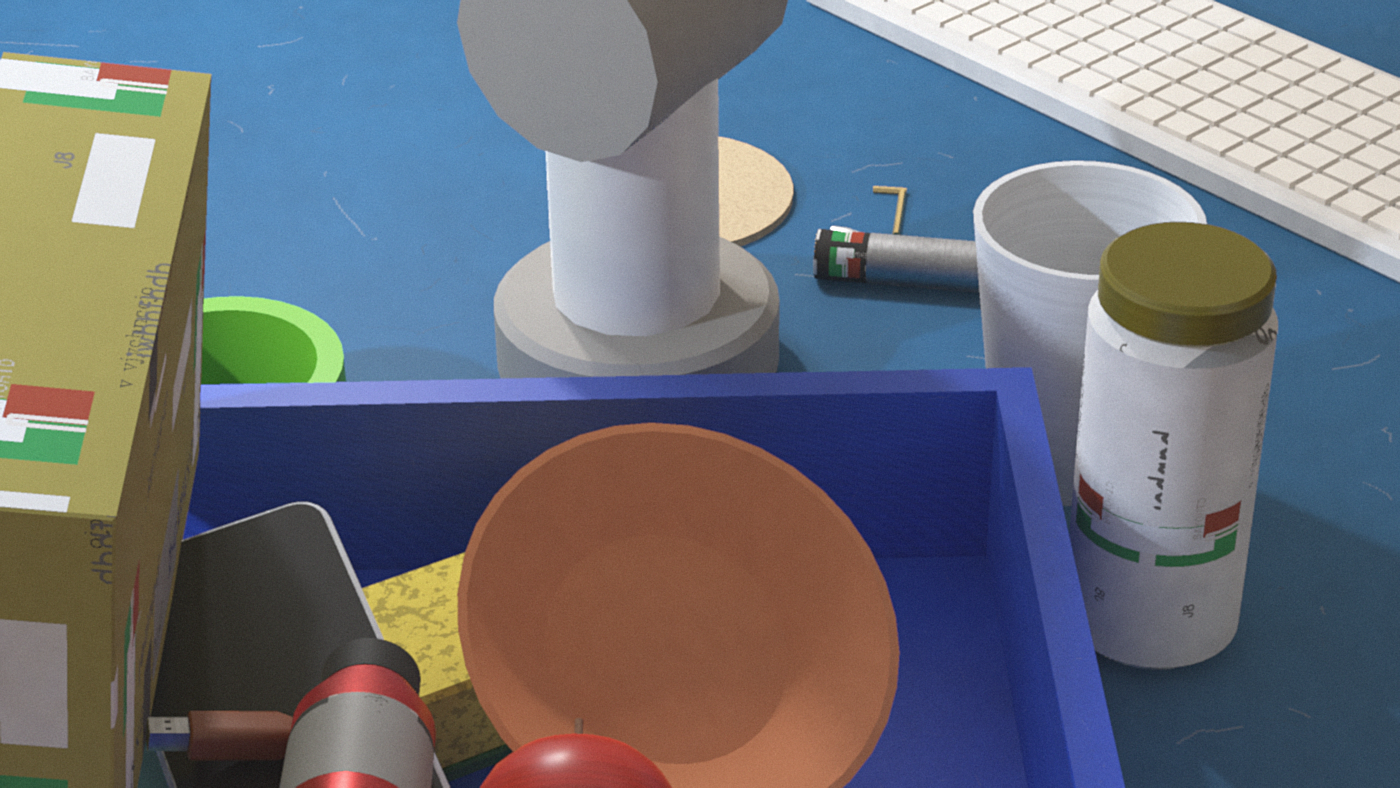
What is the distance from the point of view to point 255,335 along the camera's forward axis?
39.46 inches

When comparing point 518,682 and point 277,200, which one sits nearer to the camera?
point 518,682

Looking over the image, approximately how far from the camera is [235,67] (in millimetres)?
1264

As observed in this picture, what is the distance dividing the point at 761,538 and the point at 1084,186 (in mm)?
212

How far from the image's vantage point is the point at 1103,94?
1.195 meters

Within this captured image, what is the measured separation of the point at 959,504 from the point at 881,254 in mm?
184

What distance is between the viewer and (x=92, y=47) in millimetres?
1284

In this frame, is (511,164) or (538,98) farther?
(511,164)

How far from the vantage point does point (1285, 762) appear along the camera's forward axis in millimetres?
854

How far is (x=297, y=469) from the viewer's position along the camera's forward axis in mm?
912

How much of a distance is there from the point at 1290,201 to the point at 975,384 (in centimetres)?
28.1

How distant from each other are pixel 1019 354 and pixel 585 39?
190 millimetres

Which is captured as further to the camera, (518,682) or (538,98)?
(538,98)

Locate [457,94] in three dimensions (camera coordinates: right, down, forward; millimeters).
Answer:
(-115, -141, 1239)

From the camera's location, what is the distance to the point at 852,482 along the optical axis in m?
0.920

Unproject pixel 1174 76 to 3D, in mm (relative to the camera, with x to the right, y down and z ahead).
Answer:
(219, -146, 1209)

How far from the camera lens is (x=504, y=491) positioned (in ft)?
2.675
